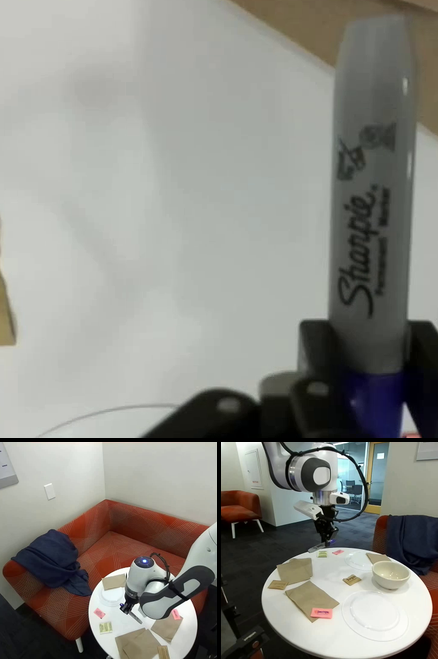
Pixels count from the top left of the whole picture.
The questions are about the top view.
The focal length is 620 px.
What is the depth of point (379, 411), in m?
0.162
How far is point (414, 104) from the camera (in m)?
0.149
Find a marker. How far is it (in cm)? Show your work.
Position in the image: (371, 206)
Edge pixels: (331, 236), (410, 238)
Span in the image = √((410 − 331)² + (238 − 236)²) = 79 px
True span ≈ 1.9 cm
Distance from the camera = focal length × true span / span in the image = 620 × 1.9 / 79 = 14.9 cm
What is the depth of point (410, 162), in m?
0.151
